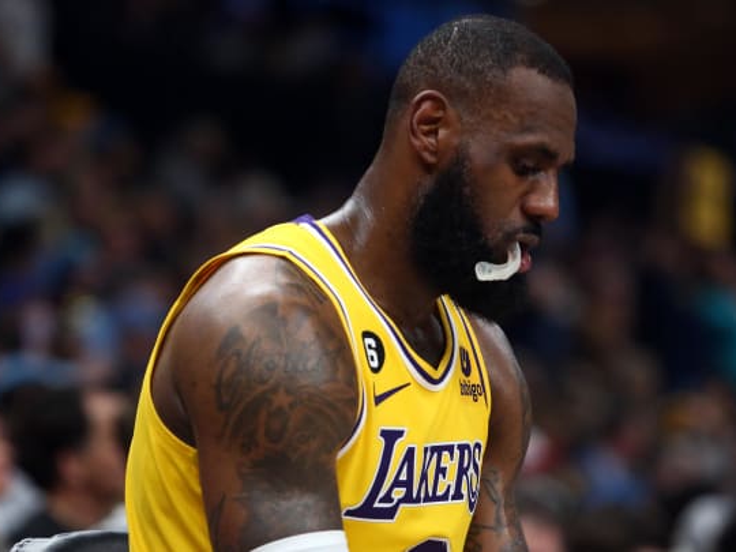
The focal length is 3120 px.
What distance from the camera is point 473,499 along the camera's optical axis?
588cm

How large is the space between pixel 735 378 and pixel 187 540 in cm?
1755

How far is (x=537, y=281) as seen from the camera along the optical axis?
69.0 feet

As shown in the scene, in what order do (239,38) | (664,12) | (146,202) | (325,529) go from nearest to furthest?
1. (325,529)
2. (146,202)
3. (239,38)
4. (664,12)

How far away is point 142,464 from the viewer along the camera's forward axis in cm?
550

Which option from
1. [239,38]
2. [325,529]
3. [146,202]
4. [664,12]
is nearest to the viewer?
[325,529]

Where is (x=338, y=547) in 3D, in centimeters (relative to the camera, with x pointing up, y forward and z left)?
(-42, 480, 5)

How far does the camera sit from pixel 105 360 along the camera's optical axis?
14.5 metres

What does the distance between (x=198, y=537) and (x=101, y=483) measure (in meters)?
5.39

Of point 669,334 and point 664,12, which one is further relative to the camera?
point 664,12

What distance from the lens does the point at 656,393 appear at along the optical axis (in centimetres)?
2081

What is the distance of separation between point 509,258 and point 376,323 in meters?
0.26

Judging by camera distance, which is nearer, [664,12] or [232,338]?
[232,338]

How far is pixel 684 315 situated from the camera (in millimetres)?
22786

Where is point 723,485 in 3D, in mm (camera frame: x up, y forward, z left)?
(-1155, 17165, -1954)

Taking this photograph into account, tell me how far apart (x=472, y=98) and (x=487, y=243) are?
0.26m

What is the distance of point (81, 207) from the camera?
16739mm

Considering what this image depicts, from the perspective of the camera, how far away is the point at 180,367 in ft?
16.6

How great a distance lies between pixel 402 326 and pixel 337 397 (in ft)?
2.53

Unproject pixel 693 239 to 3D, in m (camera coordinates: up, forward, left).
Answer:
(0.29, 24.89, -2.59)

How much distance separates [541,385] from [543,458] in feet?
5.25

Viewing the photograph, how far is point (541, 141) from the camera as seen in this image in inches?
212

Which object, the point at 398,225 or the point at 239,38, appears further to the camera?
the point at 239,38
